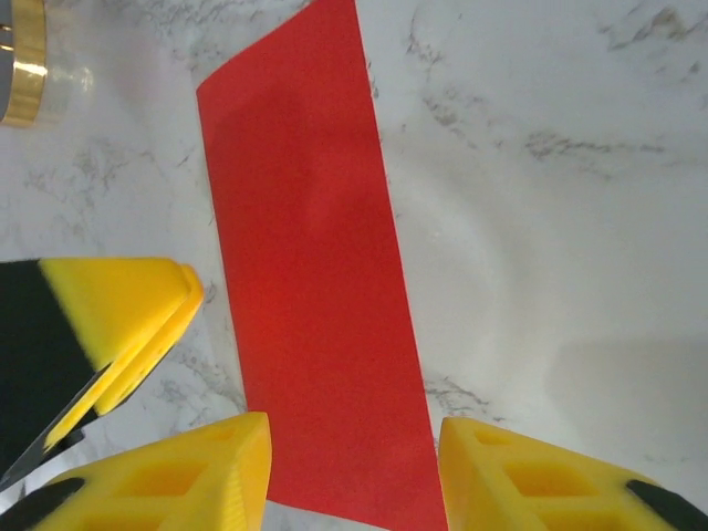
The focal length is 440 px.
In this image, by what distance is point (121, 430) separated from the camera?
31.7cm

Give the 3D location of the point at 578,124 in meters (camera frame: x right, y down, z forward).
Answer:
(0.055, -0.036, 0.106)

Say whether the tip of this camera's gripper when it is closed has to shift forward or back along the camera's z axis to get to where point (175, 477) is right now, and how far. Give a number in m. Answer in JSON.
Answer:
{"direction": "back", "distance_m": 0.021}

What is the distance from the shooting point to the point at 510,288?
121 mm

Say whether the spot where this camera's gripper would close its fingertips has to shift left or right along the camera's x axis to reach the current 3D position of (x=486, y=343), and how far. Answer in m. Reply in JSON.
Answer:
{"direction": "right", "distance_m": 0.038}

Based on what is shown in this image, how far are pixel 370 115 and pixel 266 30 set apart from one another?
6.9cm

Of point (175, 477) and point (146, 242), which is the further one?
point (146, 242)

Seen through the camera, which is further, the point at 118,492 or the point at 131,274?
the point at 131,274

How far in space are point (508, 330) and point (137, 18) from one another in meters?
0.262

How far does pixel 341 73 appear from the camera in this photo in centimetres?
15.3

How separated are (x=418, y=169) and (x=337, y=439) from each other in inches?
4.24

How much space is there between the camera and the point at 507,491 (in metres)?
0.062

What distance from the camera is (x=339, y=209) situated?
0.160 metres

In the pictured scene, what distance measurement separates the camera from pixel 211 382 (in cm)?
22.9

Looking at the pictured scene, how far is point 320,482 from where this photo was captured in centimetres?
18.1

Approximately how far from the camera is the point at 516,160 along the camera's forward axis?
11.7cm

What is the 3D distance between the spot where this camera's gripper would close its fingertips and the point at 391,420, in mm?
64

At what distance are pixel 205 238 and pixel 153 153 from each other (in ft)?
0.232

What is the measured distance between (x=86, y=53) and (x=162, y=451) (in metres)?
0.326

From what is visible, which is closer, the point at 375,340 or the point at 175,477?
the point at 175,477

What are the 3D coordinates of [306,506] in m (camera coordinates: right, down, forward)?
(-0.020, 0.103, 0.187)

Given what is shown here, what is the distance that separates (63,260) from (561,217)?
0.445ft

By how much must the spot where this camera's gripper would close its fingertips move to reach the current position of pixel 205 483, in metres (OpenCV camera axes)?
(-0.022, -0.005, -0.030)

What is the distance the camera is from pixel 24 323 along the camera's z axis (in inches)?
4.55

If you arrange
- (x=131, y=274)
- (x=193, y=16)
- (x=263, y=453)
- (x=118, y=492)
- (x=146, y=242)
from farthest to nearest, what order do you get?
(x=146, y=242)
(x=193, y=16)
(x=131, y=274)
(x=263, y=453)
(x=118, y=492)

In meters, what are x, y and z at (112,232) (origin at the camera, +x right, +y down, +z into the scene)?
(-0.165, -0.025, 0.296)

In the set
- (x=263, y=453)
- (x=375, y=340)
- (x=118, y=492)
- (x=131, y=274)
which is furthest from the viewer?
(x=375, y=340)
